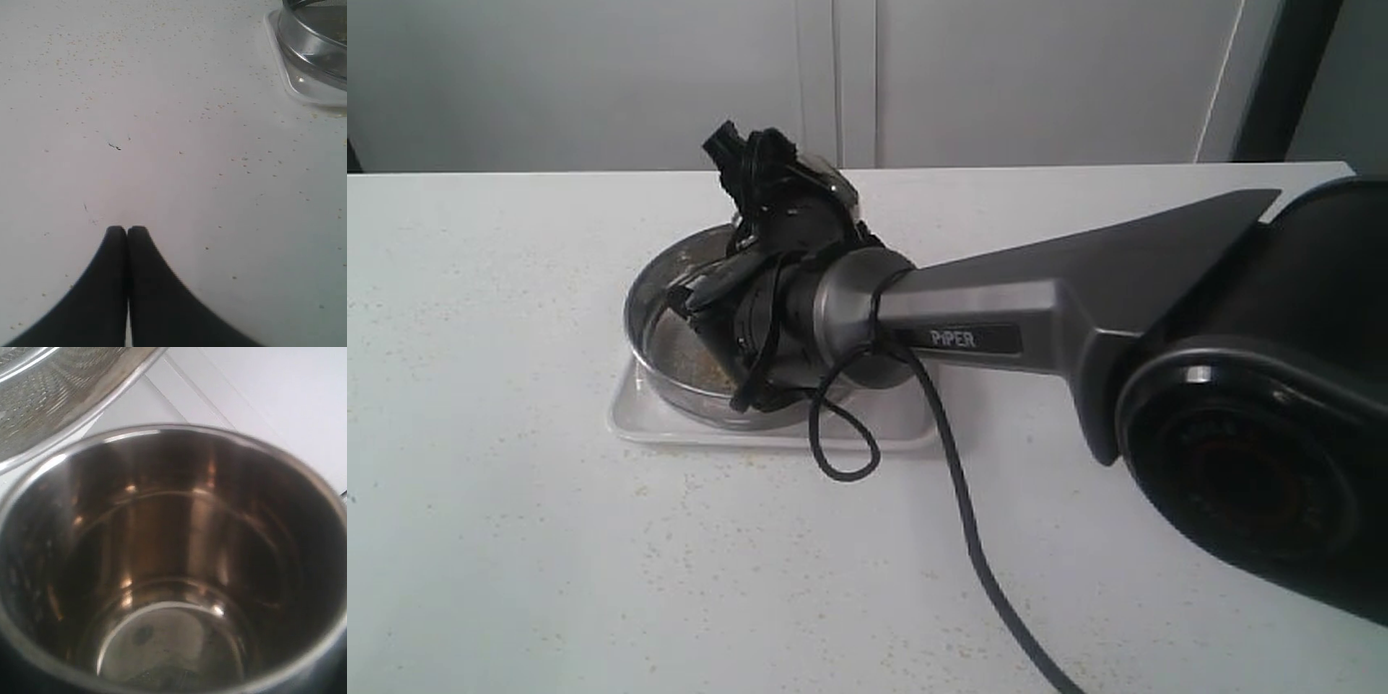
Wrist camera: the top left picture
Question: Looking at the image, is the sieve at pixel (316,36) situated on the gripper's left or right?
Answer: Right.

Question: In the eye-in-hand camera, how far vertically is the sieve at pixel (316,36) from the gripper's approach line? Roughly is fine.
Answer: Up 59mm.

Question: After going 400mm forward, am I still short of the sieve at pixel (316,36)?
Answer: Nope.

